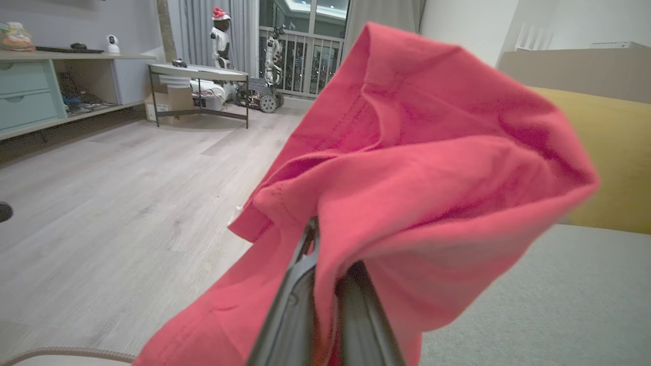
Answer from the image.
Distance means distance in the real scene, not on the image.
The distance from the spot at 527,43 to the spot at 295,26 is 3.08 m.
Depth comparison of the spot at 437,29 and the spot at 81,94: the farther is the spot at 437,29.
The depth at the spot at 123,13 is 2.19 m.
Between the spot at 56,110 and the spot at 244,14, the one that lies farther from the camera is the spot at 244,14.
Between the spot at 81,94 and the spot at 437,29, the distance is 3.44 m.
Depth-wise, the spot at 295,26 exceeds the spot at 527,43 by 2.01 m.
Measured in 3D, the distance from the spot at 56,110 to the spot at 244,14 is 2.65 m.
